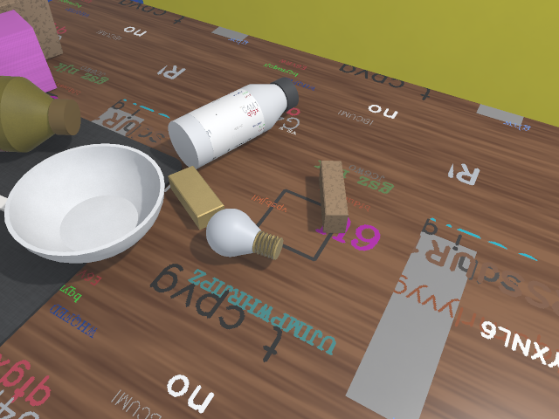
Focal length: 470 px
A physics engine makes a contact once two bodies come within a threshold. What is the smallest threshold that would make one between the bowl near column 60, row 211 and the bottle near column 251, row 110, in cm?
about 3 cm

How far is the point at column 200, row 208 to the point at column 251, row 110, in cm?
about 10 cm

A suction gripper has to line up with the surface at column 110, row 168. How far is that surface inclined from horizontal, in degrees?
about 55°

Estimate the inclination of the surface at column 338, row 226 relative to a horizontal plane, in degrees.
about 90°

